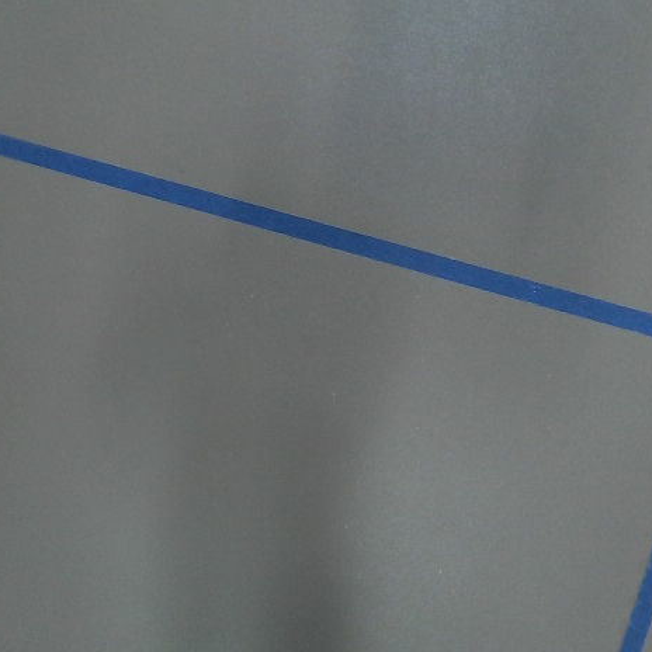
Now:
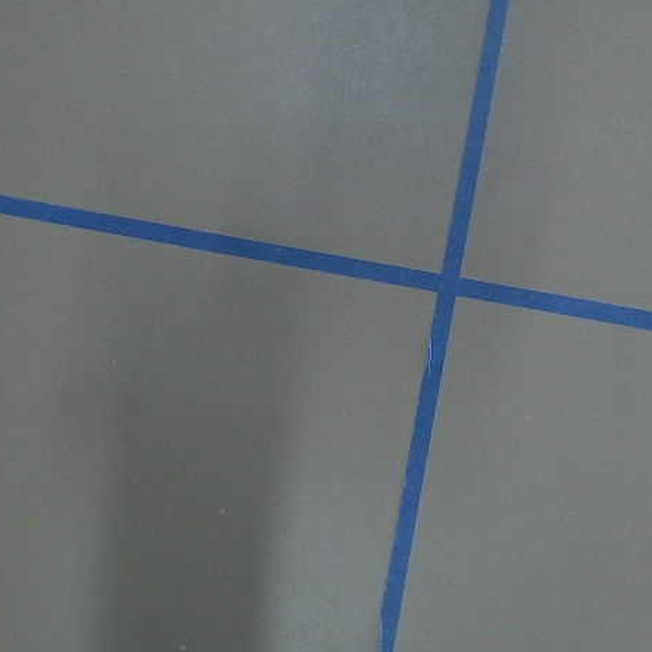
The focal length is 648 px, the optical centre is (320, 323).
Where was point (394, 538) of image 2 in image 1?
[628, 621]
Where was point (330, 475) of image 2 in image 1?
[565, 545]
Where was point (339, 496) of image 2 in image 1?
[572, 569]
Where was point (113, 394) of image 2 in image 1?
[331, 430]
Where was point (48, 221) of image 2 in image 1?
[274, 231]
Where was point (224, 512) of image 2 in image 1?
[442, 571]
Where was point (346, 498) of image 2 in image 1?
[580, 571]
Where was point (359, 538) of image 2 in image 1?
[589, 616]
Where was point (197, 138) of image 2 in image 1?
[452, 149]
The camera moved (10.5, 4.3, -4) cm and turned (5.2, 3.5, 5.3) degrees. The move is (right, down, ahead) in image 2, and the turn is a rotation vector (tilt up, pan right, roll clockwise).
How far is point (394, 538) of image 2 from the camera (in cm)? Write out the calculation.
Match in image 1: (628, 621)
Lens distortion: small
Without the rotation = (628, 621) rotated by (-5.2, -3.5, -5.3) degrees = (622, 657)
Disparity in x = 622 - 394 = 228 px
Pixels from centre = 622 - 320 = 302 px
Depth = (focal length * move right - pixels from centre * move ahead) / disparity = (648 * 10.5 - 302 * (-4)) / 228 = (6804 - (-1208)) / 228 = 8012 / 228 = 35.1 cm
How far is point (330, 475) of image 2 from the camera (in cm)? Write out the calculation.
Match in image 1: (565, 545)
Lens distortion: small
Without the rotation = (565, 545) rotated by (-5.2, -3.5, -5.3) degrees = (550, 585)
Disparity in x = 550 - 330 = 220 px
Pixels from centre = 550 - 320 = 230 px
Depth = (focal length * move right - pixels from centre * move ahead) / disparity = (648 * 10.5 - 230 * (-4)) / 220 = (6804 - (-920)) / 220 = 7724 / 220 = 35.1 cm
